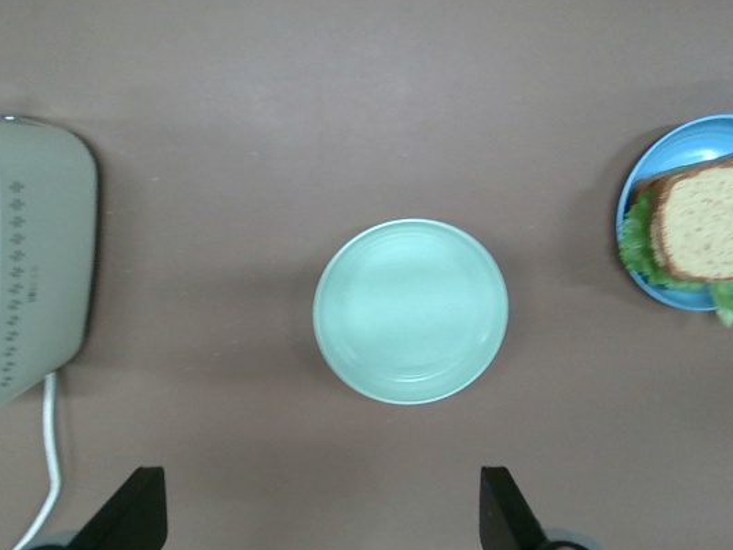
<question>Locate the pale green plate with one point.</question>
<answer>(409, 309)</answer>
<question>Distance, the blue plate at (695, 146) to pixel (586, 101)? Answer in meters.</question>
<answer>Roughly 0.124 meters.</answer>
<question>Camera-to-pixel (452, 181) range? Answer in meters.</question>
<answer>Roughly 0.552 meters.</answer>
<question>From the camera's point of view, is pixel (128, 157) more than 0.3 meters away?</question>
<answer>Yes.</answer>
